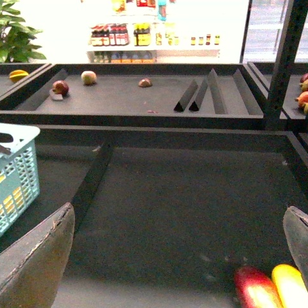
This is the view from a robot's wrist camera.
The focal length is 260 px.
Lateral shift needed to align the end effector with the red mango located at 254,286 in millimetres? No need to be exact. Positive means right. +154
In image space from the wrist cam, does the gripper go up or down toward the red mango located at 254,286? down
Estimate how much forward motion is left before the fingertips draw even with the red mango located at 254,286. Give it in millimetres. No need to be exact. 186
